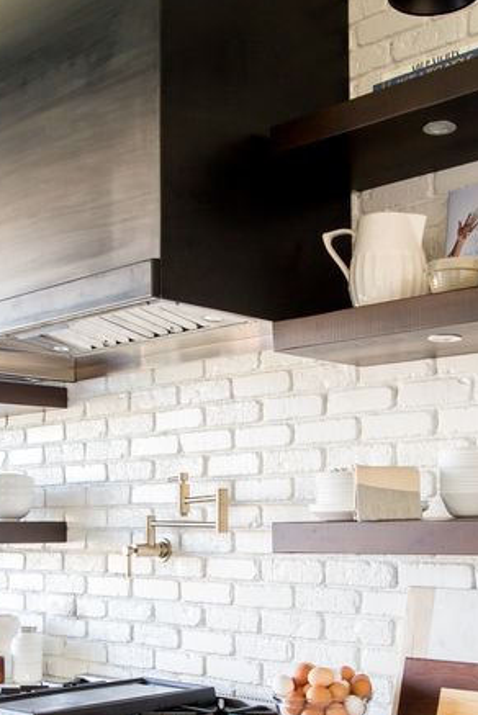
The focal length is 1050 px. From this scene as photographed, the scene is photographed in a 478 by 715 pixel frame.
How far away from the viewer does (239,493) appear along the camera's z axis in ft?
9.20

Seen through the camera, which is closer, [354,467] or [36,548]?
[354,467]

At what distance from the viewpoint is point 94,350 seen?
9.56ft

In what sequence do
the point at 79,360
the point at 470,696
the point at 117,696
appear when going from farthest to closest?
the point at 79,360 > the point at 117,696 > the point at 470,696

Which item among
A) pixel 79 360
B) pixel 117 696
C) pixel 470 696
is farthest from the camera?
pixel 79 360

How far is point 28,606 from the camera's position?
3.43 meters

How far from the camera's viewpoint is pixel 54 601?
10.9 feet

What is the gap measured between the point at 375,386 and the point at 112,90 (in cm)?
90

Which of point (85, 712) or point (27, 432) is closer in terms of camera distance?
point (85, 712)

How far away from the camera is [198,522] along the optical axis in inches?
112

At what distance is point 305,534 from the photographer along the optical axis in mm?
2249

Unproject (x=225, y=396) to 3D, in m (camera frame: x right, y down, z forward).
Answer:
(-0.04, 0.11, 2.88)

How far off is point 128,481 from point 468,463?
1.33 metres

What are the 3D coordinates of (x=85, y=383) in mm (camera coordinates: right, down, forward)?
(-485, 85, 3335)

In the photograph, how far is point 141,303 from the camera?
2.28 metres

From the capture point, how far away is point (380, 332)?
216cm

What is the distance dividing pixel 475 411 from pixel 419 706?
66cm

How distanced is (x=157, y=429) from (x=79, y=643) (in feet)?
2.44

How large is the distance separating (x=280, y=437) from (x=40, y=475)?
110 centimetres

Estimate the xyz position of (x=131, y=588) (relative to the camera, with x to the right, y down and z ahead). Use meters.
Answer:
(-0.32, 0.68, 3.06)

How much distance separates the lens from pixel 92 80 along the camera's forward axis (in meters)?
2.46

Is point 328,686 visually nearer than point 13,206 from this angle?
Yes

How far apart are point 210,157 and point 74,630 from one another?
162 centimetres
